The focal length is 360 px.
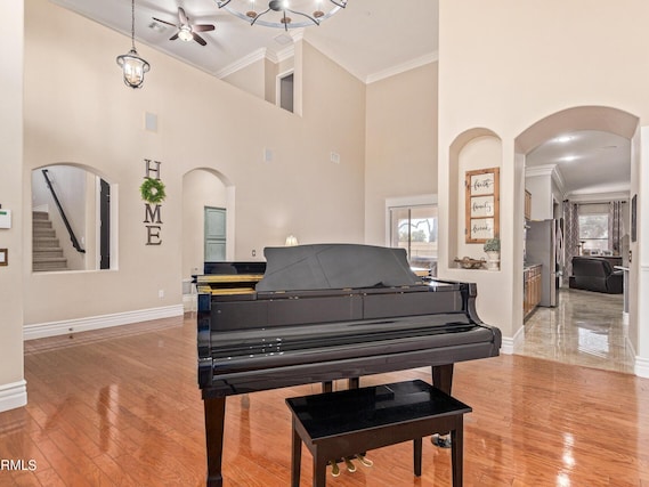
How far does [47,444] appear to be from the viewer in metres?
2.08

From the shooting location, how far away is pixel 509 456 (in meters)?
2.03

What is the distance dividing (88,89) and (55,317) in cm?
298

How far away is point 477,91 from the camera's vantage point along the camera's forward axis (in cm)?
421

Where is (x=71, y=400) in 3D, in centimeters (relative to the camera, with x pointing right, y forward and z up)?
(-189, 265, -118)

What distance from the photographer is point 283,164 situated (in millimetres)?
7470

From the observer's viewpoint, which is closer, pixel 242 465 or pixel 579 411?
pixel 242 465

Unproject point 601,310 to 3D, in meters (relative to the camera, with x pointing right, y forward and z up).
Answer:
(5.12, 6.63, -1.24)

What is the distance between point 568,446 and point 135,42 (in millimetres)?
6628

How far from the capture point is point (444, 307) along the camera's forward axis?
2.10 meters

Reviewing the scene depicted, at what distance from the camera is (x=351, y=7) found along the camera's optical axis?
268 inches

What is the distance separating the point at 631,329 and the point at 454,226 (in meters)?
2.10

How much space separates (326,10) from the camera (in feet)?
23.2

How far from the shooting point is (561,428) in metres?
2.34

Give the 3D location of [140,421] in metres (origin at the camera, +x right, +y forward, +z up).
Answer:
(-1.23, 2.38, -1.19)

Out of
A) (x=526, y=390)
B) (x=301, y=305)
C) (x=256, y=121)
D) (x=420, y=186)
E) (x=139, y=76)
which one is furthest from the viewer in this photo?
(x=420, y=186)

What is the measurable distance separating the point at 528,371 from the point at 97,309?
524cm

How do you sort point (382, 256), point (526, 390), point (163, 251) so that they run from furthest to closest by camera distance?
point (163, 251)
point (526, 390)
point (382, 256)

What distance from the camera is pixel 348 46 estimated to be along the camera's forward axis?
8.12 m

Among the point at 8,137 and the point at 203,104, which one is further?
the point at 203,104

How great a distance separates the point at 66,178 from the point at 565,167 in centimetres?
1045

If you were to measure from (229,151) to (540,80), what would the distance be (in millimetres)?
4793

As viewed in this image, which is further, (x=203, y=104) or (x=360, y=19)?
(x=360, y=19)
